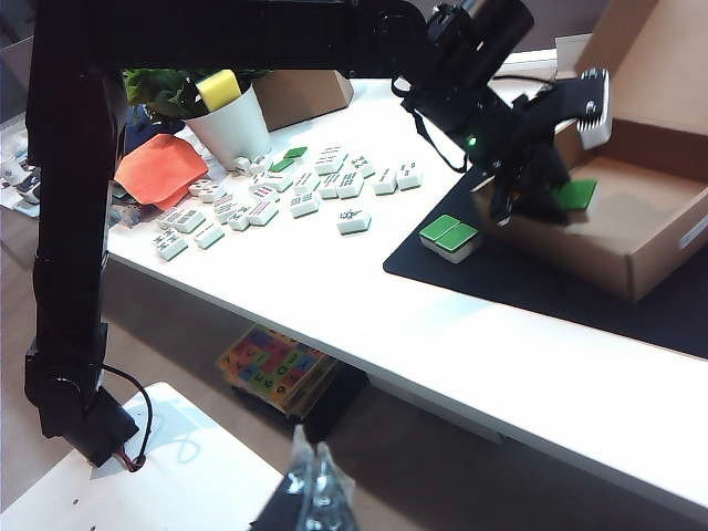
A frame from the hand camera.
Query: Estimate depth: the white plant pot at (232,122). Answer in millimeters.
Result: 1030 millimeters
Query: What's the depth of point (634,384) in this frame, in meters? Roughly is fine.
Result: 0.40 meters
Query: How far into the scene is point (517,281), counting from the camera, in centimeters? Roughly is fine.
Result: 53 centimeters
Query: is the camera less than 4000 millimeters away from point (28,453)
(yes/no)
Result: yes
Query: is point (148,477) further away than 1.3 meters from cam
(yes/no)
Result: no
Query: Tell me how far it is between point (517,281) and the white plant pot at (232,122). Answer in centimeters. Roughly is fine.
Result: 72 centimeters
